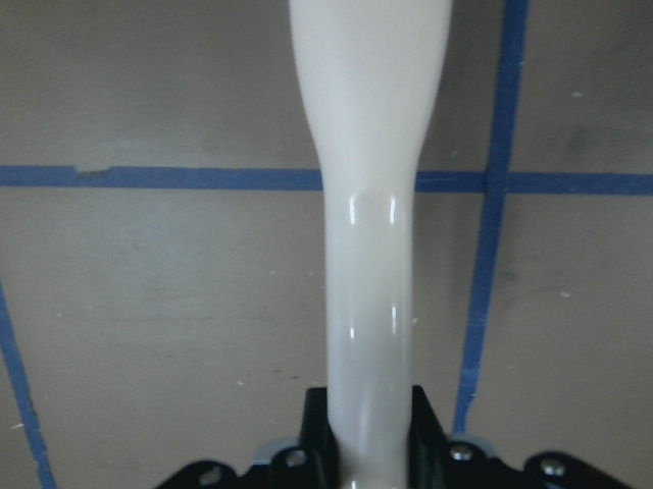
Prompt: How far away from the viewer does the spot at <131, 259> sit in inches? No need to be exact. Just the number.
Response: 9

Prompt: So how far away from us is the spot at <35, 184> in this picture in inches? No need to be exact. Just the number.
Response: 9

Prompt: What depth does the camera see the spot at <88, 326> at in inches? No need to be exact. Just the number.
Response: 10

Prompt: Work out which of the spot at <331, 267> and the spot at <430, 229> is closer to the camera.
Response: spot at <331, 267>

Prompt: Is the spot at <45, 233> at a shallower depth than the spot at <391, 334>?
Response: no

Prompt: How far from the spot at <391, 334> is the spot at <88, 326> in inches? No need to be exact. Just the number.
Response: 8

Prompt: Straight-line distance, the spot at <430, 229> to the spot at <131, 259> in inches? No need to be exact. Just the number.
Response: 6

